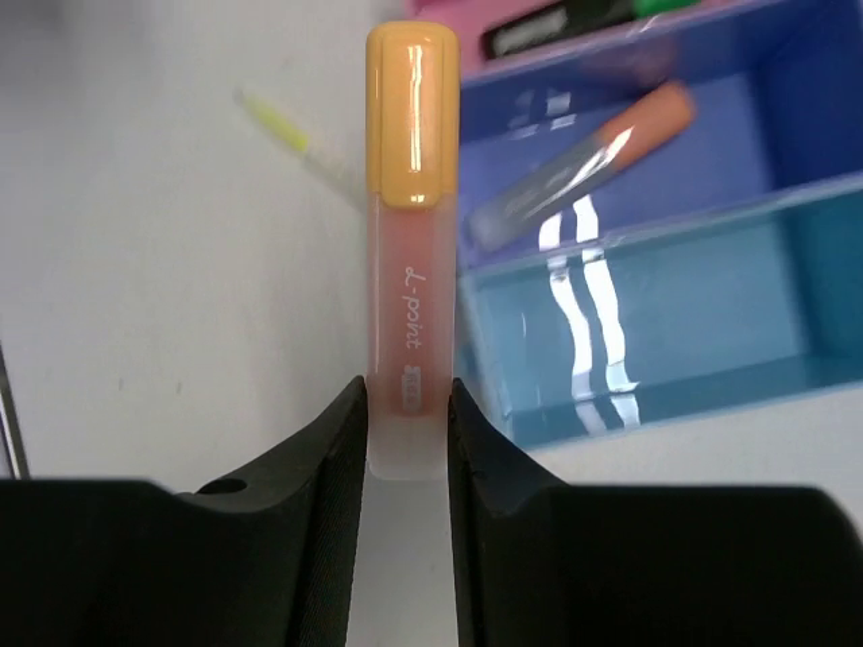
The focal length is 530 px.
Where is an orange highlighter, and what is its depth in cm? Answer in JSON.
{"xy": [411, 57], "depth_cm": 12.1}
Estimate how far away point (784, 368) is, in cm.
24.0
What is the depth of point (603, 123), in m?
0.261
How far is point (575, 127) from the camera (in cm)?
26.1
